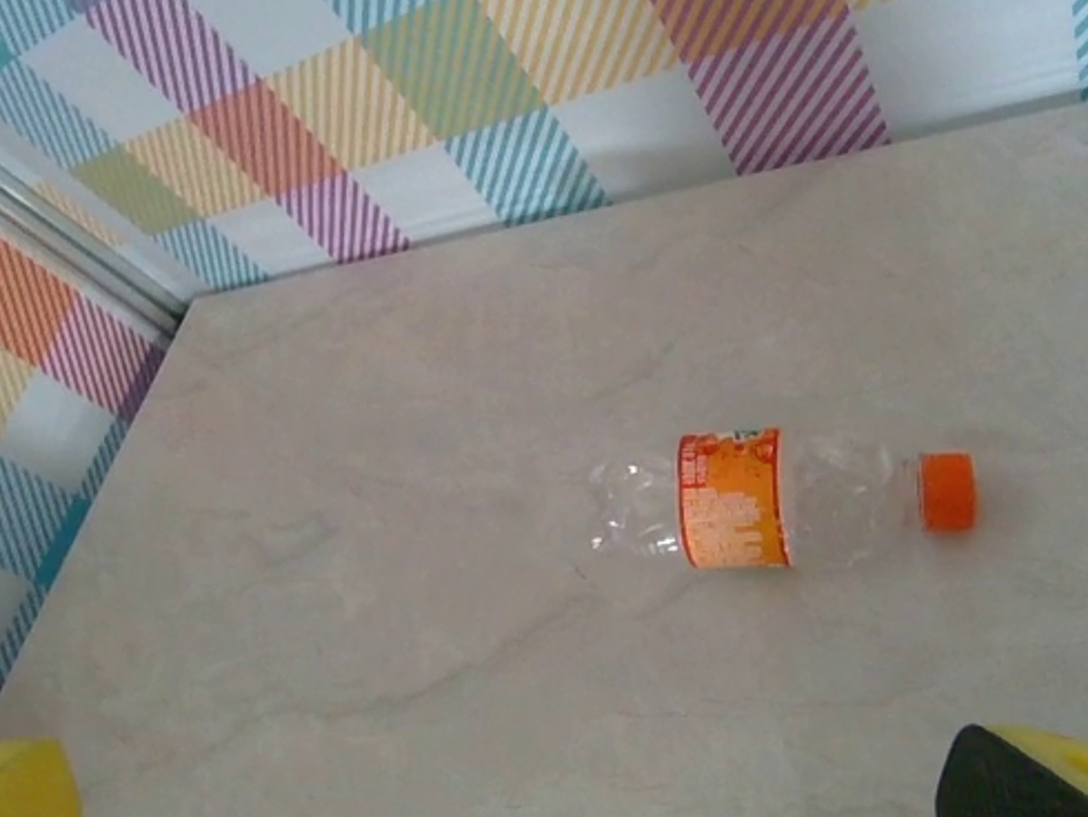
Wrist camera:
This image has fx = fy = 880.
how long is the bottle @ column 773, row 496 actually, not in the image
15.0 cm
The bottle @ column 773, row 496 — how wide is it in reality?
5.4 cm
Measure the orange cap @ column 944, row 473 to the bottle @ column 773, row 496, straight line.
6.4 cm
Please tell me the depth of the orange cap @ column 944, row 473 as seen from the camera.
33.2 cm
